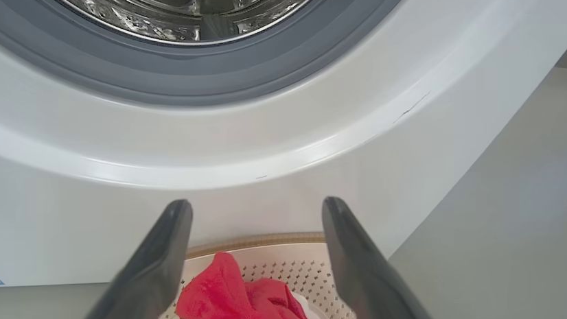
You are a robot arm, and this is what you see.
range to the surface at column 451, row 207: 25 inches
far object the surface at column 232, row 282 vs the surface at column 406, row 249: The surface at column 406, row 249
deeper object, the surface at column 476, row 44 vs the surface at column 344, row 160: The surface at column 344, row 160
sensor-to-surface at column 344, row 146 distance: 12 inches
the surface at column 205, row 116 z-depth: 10 inches
